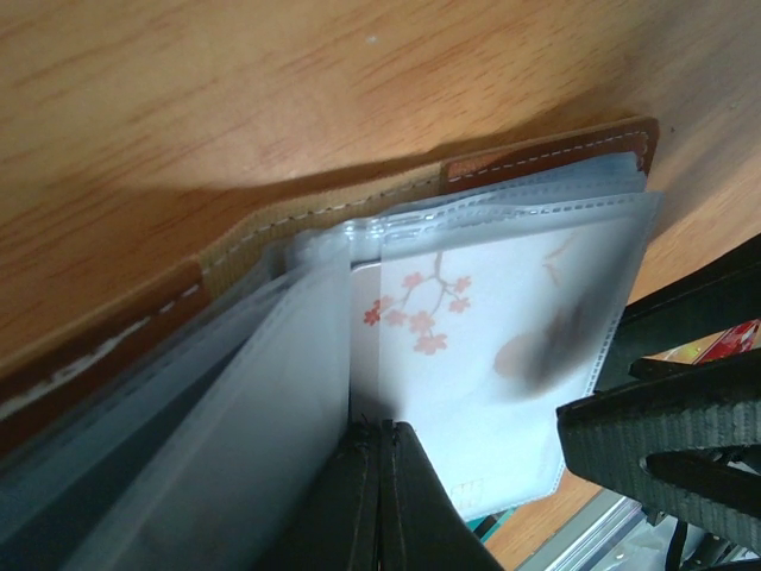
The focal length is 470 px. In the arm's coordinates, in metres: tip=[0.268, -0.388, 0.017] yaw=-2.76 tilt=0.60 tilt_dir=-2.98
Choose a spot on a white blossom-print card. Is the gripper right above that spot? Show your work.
White blossom-print card: pixel (477, 338)
Where the gripper would land: (363, 425)
Offset right in the image ≈ 0.019 m
Offset up in the image ≈ 0.024 m
Image right, in the arm's axes = (cos(yaw), sin(yaw)) = (cos(-2.76), sin(-2.76)) = (-0.928, -0.372)
Image up, in the arm's axes = (-sin(yaw), cos(yaw)) = (0.372, -0.928)
Move = offset right × image right + offset up × image up = 0.019 × (-0.928, -0.372) + 0.024 × (0.372, -0.928) = (-0.009, -0.029) m
Goal = tip + move = (0.268, -0.388) + (-0.009, -0.029) = (0.259, -0.417) m
Length of the move = √((-0.009)² + (-0.029)²) = 0.030 m
Lined up (within 0.02 m)? 0.030 ≥ 0.02, so no
